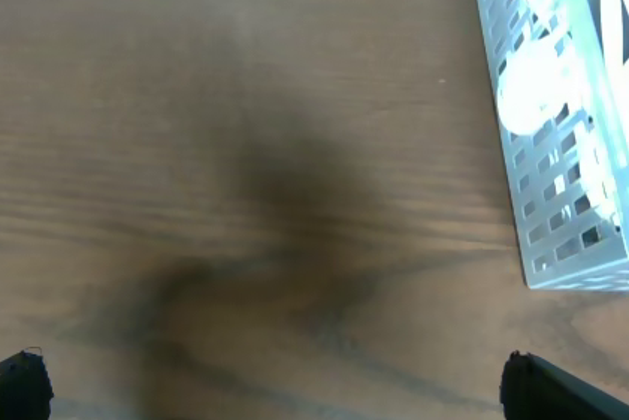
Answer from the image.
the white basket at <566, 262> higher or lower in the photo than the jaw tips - higher
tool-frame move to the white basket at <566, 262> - 12.4 centimeters right / 3.7 centimeters down / 10.1 centimeters forward
